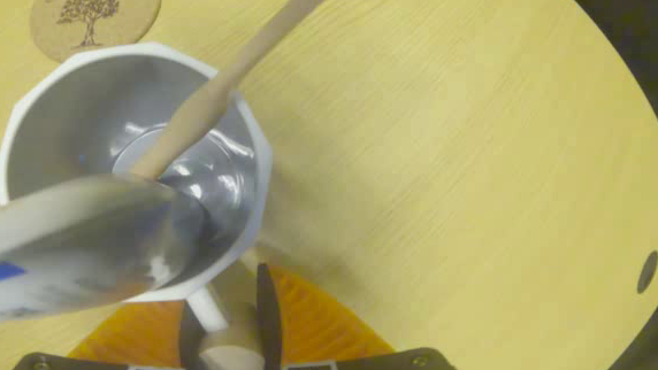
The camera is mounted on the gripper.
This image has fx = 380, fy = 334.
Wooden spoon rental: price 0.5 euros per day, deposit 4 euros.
Q1. Camera-to-coaster at 97,7 range? A rough figure will do.
A1. 0.17m

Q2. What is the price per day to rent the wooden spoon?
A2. The price is 0.5 euros per day.

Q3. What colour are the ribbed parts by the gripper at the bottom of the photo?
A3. They are orange.

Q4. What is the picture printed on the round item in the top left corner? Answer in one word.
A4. Tree

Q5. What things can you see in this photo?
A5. There is a pot with a white rim, a wooden utensil, a shiny silvery object with a blue mark, a round coaster, a table and part of a gripper.

